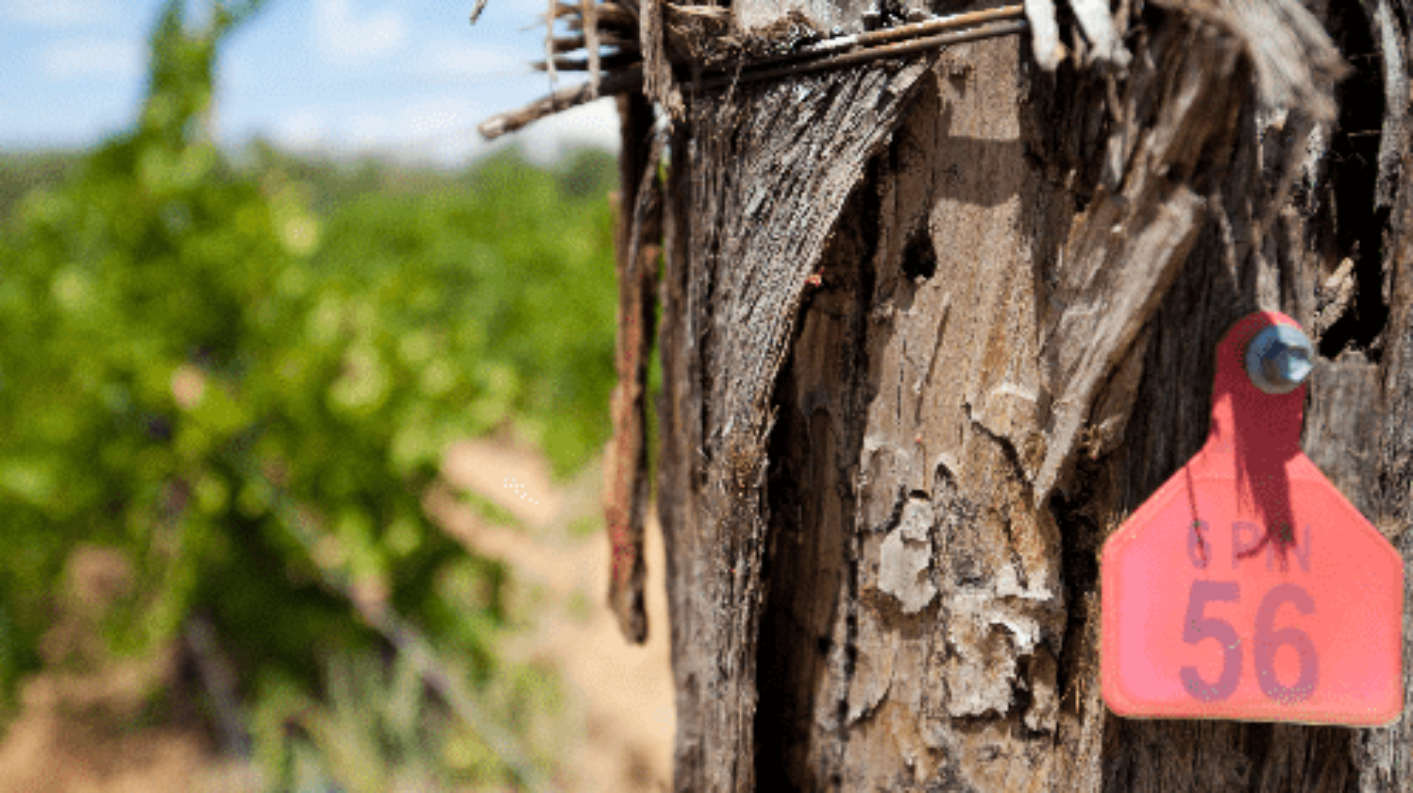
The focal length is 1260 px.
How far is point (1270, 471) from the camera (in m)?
0.244
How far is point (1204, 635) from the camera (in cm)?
24.1
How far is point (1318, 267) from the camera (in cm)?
24.7
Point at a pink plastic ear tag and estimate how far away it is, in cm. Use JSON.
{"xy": [1253, 579], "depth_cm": 24.5}
